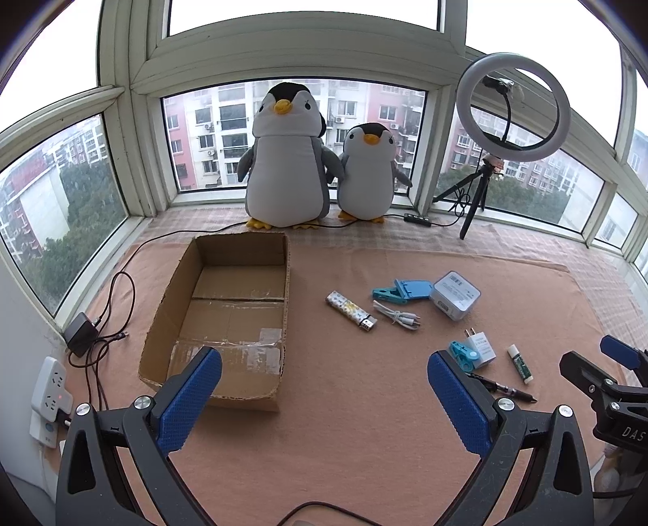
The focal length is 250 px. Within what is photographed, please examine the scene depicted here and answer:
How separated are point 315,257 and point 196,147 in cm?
43.9

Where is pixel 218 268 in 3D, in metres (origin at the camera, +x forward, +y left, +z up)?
(0.408, 0.181, 0.013)

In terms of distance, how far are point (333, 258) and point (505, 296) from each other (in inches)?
13.62

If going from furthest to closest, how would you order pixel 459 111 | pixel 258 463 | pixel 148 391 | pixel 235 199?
pixel 235 199 → pixel 459 111 → pixel 148 391 → pixel 258 463

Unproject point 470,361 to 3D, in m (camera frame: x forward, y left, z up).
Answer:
(0.289, -0.203, -0.119)

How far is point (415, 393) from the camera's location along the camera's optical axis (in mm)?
264

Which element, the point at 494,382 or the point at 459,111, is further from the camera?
the point at 459,111

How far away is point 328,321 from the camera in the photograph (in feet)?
1.13

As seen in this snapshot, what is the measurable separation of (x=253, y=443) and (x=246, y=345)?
0.413 ft

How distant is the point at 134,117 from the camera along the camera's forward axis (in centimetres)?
38.5

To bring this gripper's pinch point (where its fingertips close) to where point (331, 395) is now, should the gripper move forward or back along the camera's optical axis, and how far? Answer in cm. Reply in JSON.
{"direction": "forward", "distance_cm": 13.2}

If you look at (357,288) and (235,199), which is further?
(235,199)

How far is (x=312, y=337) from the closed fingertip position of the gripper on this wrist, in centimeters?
19.8

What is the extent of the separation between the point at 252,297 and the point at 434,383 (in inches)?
12.10

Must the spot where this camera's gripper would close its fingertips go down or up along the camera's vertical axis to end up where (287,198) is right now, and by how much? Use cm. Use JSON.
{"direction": "up", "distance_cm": 18.8}

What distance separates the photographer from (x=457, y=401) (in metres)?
0.08

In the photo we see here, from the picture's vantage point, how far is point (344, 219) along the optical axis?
564mm

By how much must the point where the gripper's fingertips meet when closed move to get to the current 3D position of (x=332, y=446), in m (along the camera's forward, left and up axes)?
(0.087, -0.010, -0.144)

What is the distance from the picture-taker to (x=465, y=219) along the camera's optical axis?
0.53m

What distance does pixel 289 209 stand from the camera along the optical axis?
0.49 meters

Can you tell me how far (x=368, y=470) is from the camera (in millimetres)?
197

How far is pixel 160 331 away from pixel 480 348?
1.402 ft

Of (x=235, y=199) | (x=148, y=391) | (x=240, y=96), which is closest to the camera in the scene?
(x=148, y=391)

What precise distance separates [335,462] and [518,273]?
1.761ft

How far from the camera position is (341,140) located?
1.770 ft

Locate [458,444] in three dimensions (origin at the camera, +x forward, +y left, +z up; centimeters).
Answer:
(20.8, -15.4, -19.4)

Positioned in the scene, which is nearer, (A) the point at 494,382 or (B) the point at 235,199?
(A) the point at 494,382
